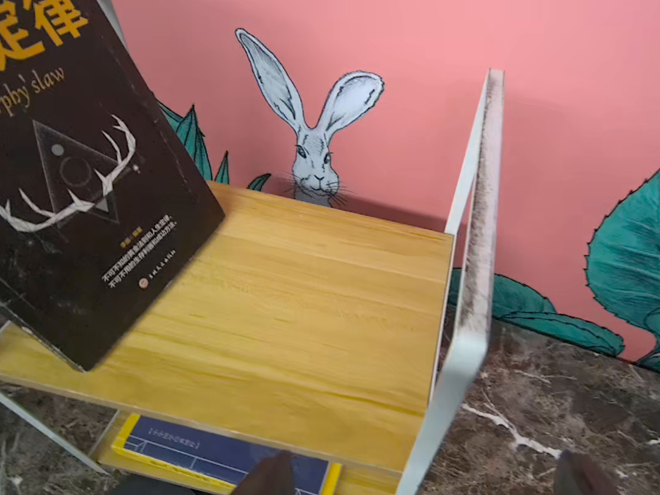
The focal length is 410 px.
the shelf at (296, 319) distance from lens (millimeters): 321
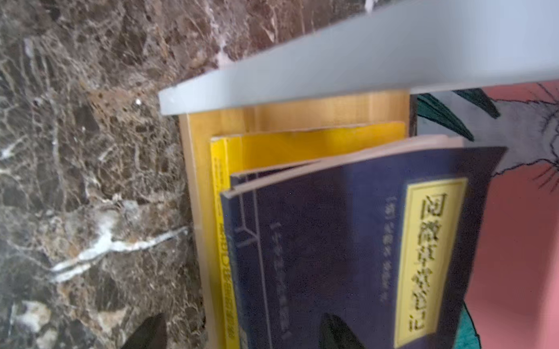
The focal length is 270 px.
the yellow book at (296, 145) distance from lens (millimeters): 141
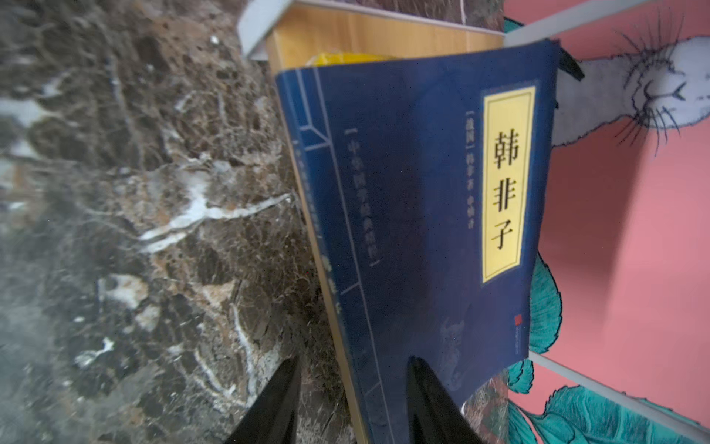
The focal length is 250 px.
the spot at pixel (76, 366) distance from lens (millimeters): 100
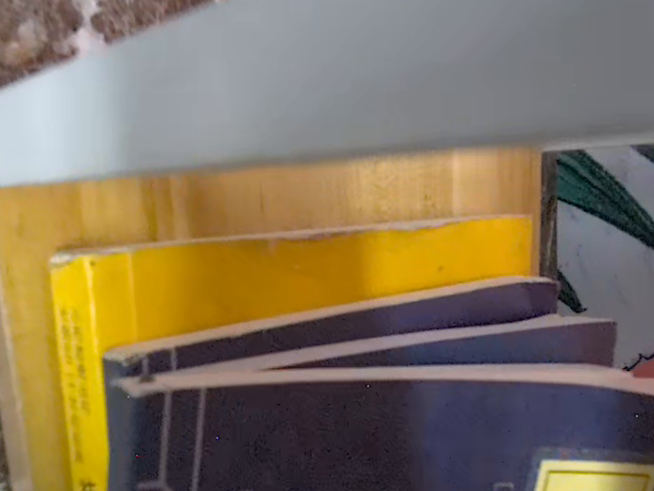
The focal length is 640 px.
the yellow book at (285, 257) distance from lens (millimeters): 132
